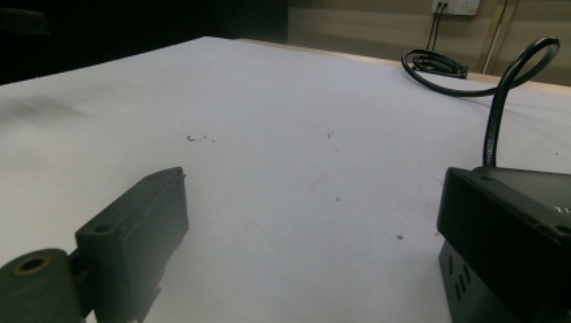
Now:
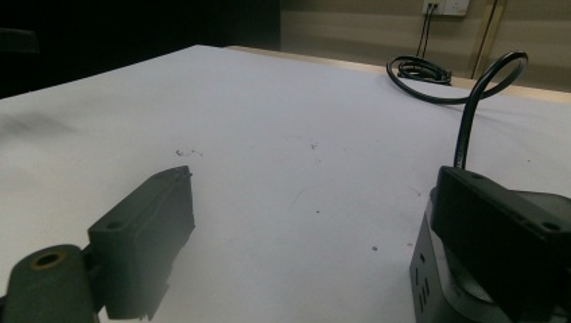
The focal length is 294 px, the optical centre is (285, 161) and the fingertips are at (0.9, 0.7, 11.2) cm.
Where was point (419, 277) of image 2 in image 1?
[454, 266]
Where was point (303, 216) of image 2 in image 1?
[322, 203]
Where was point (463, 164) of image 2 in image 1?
[494, 155]
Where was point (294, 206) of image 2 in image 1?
[312, 193]
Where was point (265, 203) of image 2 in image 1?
[282, 190]
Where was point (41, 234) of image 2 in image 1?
[48, 215]
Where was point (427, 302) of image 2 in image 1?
[467, 290]
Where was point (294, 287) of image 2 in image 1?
[315, 275]
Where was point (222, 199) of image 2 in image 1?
[236, 186]
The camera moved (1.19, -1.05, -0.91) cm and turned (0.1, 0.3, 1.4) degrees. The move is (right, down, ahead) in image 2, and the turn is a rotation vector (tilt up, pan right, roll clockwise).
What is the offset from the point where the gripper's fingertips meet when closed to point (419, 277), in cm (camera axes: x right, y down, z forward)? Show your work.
Same point in image 1: (454, 266)
Lens distortion: small
With the camera's turn undone = (454, 266) rotated by (-0.1, -0.3, -1.4) degrees = (455, 262)
Disparity in x = 455 - 419 = 36 px
Pixels from centre = 455 - 285 = 170 px
Depth = (focal length × move right - pixels from centre × move ahead) / disparity = (294 × 1.19 - 170 × (-0.91)) / 36 = (349.86 - (-154.7)) / 36 = 504.56 / 36 = 14.0 cm
Right of the camera = (x - centre x) × depth / focal length = (419 - 285) × 14.0 / 294 = 6.4 cm
Down from the camera = (y - centre y) × depth / focal length = (277 - 161) × 14.0 / 294 = 5.5 cm
From the fingertips = (right, down, depth) - fingertips = (6.4, 5.5, 14.0) - (0.9, 0.7, 11.2) = (5.5, 4.8, 2.8) cm
Would the fingertips close on that exact spot? no
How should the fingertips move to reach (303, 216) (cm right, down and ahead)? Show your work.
Same point in image 1: (322, 203)
Lens distortion: small
With the camera's turn undone = (322, 203) rotated by (-0.1, -0.3, -1.4) degrees = (321, 203)
Disparity in x = 321 - 303 = 18 px
Pixels from centre = 321 - 285 = 36 px
Depth = (focal length × move right - pixels from centre × move ahead) / disparity = (294 × 1.19 - 36 × (-0.91)) / 18 = (349.86 - (-32.76)) / 18 = 382.62 / 18 = 21.3 cm
Right of the camera = (x - centre x) × depth / focal length = (303 - 285) × 21.3 / 294 = 1.3 cm
Down from the camera = (y - centre y) × depth / focal length = (216 - 161) × 21.3 / 294 = 4.0 cm
From the fingertips = (right, down, depth) - fingertips = (1.3, 4.0, 21.3) - (0.9, 0.7, 11.2) = (0.4, 3.3, 10.1) cm
Would the fingertips close on that exact spot? no
